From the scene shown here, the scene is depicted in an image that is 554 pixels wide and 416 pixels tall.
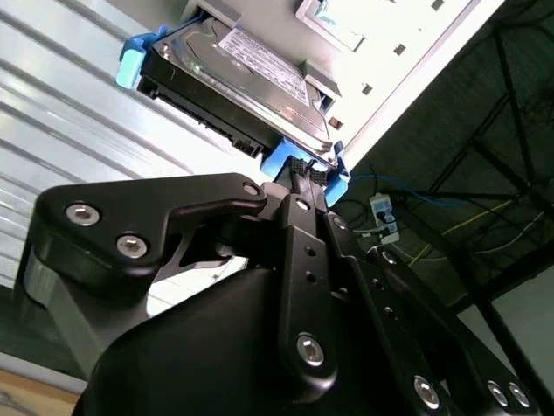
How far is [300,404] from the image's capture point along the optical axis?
0.201 feet

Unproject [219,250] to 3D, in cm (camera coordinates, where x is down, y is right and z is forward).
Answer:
(1.3, -1.8, 10.7)

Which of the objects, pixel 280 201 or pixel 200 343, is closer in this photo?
pixel 200 343

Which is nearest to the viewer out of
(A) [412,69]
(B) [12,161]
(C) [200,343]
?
(C) [200,343]

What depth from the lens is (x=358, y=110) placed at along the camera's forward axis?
12.16 inches

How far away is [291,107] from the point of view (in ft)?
0.595

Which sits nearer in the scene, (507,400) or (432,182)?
(507,400)

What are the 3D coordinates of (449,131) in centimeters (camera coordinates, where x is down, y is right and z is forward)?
(-25.3, 57.2, 113.7)

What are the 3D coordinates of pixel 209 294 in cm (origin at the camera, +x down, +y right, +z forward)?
(1.9, -1.5, 7.5)

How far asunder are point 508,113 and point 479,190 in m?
0.283

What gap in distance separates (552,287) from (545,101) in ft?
2.133

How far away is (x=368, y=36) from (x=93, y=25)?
0.218 meters

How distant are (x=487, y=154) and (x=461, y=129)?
0.385 feet

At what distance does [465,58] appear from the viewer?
3.330 ft

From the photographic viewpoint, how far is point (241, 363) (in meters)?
0.064

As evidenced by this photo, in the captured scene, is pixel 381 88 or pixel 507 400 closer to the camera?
pixel 507 400

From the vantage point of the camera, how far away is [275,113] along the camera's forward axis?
0.162 meters

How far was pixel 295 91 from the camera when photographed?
21.0 cm

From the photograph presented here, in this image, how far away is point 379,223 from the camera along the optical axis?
1336 mm

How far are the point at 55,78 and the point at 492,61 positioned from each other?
1151 millimetres

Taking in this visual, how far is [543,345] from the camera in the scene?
120.0cm

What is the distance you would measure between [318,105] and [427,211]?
48.11 inches

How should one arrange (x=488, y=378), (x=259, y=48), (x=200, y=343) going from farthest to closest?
1. (x=259, y=48)
2. (x=488, y=378)
3. (x=200, y=343)
